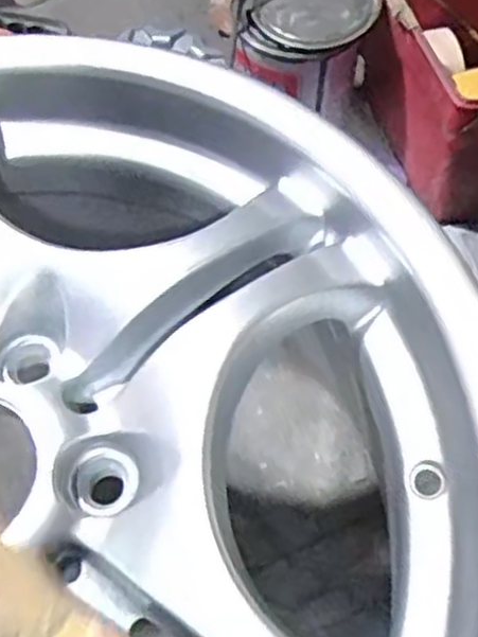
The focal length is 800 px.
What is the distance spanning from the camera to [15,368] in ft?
1.302

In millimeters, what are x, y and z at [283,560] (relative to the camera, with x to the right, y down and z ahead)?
(28, 150, 535)

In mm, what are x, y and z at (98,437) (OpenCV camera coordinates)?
(-62, 51, 362)

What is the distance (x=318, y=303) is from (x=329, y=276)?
15 millimetres

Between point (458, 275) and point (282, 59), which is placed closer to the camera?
point (458, 275)

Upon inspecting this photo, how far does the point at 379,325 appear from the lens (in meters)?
0.392

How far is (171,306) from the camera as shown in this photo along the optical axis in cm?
37.8

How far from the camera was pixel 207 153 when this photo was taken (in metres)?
0.432

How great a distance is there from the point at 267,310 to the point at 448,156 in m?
0.271

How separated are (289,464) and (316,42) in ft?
0.985

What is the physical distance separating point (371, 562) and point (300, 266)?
0.796ft

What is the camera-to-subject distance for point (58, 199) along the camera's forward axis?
1.617 ft

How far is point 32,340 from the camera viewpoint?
39.3cm

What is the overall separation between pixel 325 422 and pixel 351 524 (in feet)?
0.229

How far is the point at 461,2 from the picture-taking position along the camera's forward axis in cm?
65.5

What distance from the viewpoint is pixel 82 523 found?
0.341 metres

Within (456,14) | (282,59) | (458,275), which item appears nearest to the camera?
(458,275)

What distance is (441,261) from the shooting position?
0.377m

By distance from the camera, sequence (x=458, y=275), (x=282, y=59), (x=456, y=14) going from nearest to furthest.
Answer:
(x=458, y=275) → (x=282, y=59) → (x=456, y=14)

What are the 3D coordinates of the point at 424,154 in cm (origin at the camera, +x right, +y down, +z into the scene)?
(14.5, -12.9, 61.2)

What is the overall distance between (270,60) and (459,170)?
0.162 metres

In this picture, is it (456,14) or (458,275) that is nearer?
(458,275)
